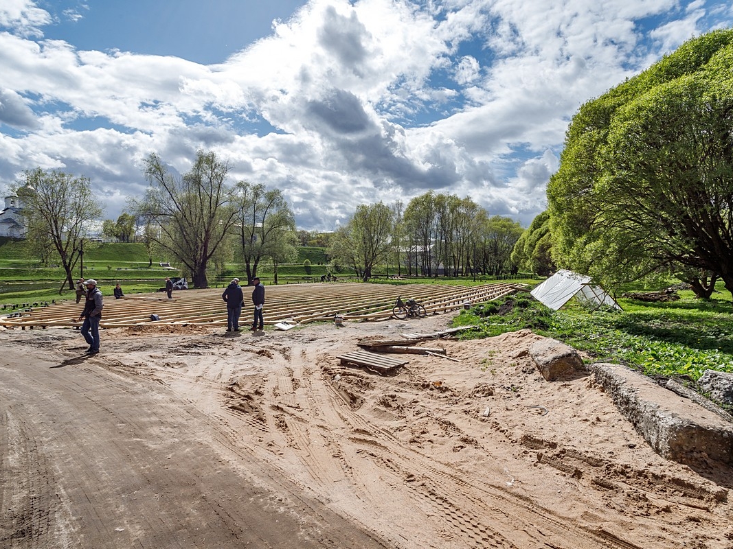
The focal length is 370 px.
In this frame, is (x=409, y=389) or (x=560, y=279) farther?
(x=560, y=279)

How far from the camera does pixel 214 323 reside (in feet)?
47.2

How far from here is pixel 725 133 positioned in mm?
10178

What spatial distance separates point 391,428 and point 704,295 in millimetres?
23389

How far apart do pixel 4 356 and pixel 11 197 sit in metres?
31.9

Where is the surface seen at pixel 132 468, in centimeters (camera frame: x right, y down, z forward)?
(-263, 218, 411)

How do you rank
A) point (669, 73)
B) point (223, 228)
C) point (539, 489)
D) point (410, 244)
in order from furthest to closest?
point (410, 244) → point (223, 228) → point (669, 73) → point (539, 489)

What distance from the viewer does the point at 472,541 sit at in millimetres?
3191

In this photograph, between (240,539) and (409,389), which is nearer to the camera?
(240,539)

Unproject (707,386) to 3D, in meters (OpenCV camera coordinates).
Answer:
(5.41, 1.78, 5.96)

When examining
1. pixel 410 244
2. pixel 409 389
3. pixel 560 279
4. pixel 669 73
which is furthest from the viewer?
pixel 410 244

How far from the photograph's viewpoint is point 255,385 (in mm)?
7323

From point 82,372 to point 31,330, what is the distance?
282 inches

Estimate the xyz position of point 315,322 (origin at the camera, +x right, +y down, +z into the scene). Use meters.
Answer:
(-2.15, 2.04, 15.53)

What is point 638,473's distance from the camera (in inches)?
162

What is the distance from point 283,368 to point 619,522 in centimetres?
674

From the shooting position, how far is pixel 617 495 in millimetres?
3835

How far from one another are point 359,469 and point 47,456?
3.70 metres

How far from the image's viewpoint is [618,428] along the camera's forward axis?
500 cm

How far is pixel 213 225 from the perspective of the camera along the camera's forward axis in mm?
35845

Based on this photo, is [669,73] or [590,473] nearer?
[590,473]

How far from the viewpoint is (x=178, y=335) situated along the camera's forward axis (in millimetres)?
11988

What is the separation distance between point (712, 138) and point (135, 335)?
18275 millimetres
